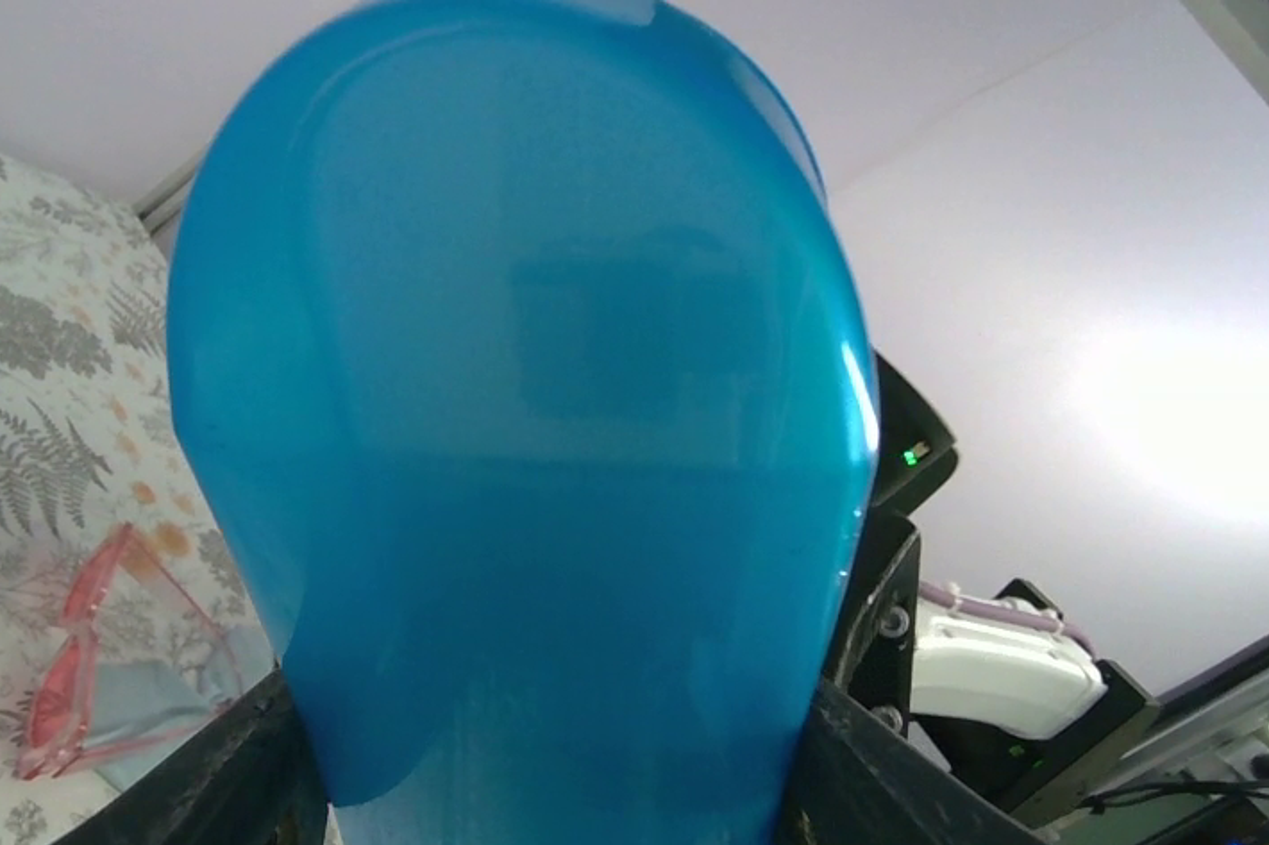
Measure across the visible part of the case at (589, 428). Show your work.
Actual span ≈ 6.7 cm
Endpoints: (177, 428), (876, 428)
Apparent span = 876 − 177 = 699 px
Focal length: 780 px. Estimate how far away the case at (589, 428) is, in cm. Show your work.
Distance = focal length × actual span ÷ apparent span = 780 × 6.7 ÷ 699 = 7.5 cm
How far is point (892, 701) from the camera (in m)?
0.168
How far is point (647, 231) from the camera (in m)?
0.068
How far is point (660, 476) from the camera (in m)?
0.073
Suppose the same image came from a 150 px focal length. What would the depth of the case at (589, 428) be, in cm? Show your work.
Distance = focal length × actual span ÷ apparent span = 150 × 6.7 ÷ 699 = 1.4 cm
